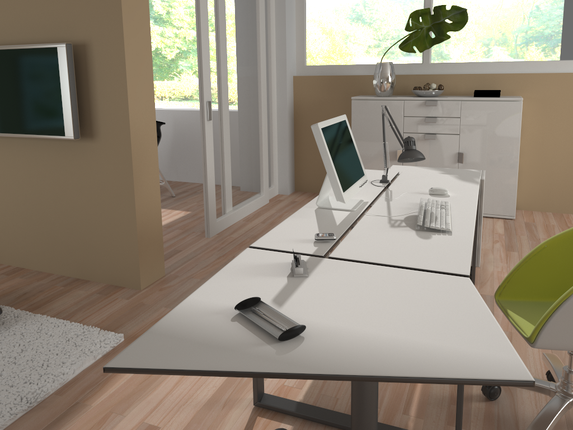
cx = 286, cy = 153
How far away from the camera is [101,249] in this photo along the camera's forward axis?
3201 mm

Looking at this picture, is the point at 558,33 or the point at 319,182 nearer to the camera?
the point at 558,33

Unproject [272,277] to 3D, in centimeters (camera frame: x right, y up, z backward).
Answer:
(-4, -40, -160)

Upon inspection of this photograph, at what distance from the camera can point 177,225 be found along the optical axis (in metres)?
4.44

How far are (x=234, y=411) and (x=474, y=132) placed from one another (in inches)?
132

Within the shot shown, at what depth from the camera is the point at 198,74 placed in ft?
12.7

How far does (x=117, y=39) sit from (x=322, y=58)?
2876 mm

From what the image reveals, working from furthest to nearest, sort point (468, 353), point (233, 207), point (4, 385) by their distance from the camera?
point (233, 207)
point (4, 385)
point (468, 353)

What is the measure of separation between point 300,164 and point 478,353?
4.42 meters

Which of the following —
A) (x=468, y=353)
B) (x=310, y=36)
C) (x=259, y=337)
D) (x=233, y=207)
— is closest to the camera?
(x=468, y=353)

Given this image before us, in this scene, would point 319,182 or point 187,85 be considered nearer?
point 319,182

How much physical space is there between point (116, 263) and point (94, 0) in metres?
1.63

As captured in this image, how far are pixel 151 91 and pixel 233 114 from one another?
132 cm

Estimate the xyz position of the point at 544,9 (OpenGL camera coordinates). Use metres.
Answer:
(2.36, 1.32, -4.51)

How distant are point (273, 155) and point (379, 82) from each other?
55.0 inches

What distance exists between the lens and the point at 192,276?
3.33m

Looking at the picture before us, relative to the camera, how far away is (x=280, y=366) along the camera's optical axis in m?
1.12

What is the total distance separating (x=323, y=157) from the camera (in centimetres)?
222

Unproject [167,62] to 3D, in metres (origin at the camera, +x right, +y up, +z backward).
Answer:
(-3.01, 2.30, -12.45)

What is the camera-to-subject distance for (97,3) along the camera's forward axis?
2899 mm

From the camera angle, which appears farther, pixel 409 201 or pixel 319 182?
pixel 319 182

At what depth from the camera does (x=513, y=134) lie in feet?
14.2

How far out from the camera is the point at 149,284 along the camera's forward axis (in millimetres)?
3197
